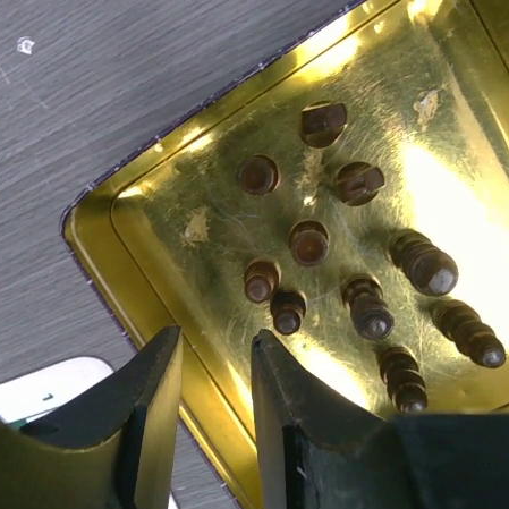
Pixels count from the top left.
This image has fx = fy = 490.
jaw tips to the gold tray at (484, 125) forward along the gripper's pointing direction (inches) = 3
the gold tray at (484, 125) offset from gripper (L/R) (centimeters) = 11 to the right
